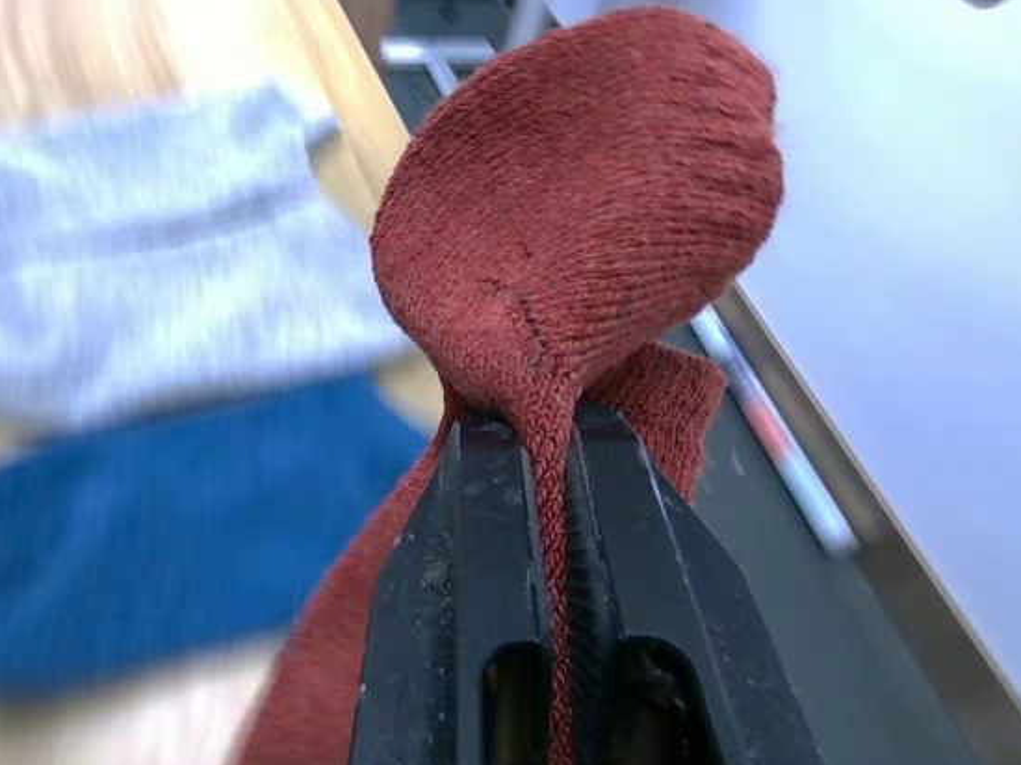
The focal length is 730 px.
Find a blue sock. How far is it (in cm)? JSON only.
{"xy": [110, 554], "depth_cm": 20.7}
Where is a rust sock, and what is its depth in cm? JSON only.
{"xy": [585, 194], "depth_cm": 9.7}
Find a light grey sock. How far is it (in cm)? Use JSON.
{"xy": [110, 179], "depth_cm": 30.6}
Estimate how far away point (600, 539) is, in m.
0.067
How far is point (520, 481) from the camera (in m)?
0.073
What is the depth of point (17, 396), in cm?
23.6
